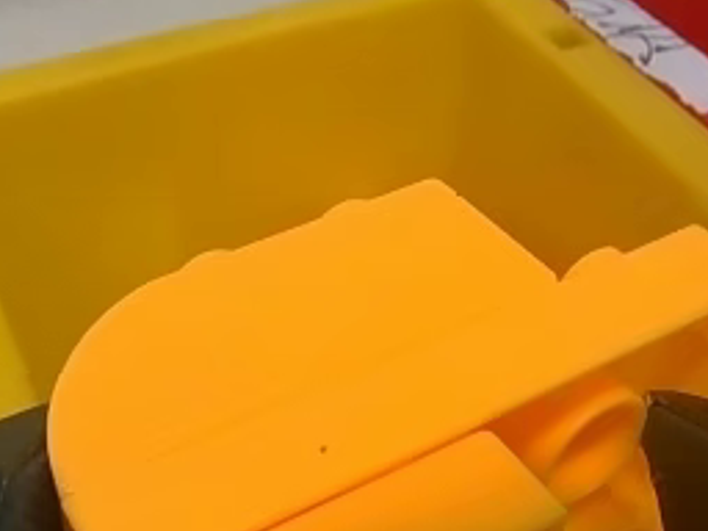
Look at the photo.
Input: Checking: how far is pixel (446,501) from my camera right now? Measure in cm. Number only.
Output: 9.0
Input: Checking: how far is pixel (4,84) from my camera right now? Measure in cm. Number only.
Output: 18.2
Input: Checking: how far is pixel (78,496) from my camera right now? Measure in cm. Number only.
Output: 8.6
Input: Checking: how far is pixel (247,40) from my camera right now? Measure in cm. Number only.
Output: 19.3
